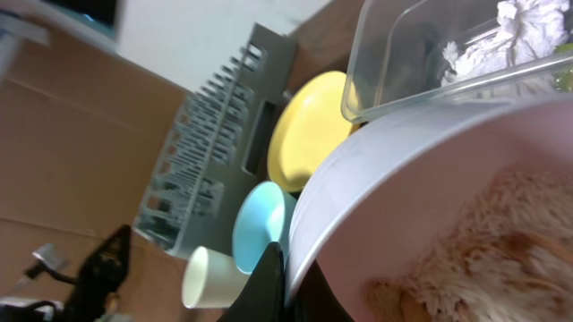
<question>What's farther from the viewpoint: the surface at x=62, y=300 or the surface at x=299, y=48?</question>
<answer>the surface at x=62, y=300</answer>
<question>What is the Euclidean distance between the surface at x=148, y=218 and the surface at x=423, y=95?</question>
<answer>roughly 33.2 inches</answer>
<question>Please report the distance between the lens and the surface at x=188, y=131.</question>
<answer>roughly 37.1 inches</answer>
<question>Which would the camera see as farther away: the surface at x=249, y=264 or the surface at x=423, y=95?</question>
<answer>the surface at x=249, y=264</answer>
<question>Between the surface at x=176, y=283 and the surface at x=148, y=218, which is nearer the lens?</question>
<answer>the surface at x=176, y=283</answer>
<question>Distance of the surface at x=249, y=264 relative to the surface at x=299, y=48?</question>
<answer>roughly 17.3 inches</answer>
<question>Please determine how far apart the surface at x=188, y=131 and the surface at x=176, y=283 are.</question>
<answer>roughly 18.5 inches</answer>
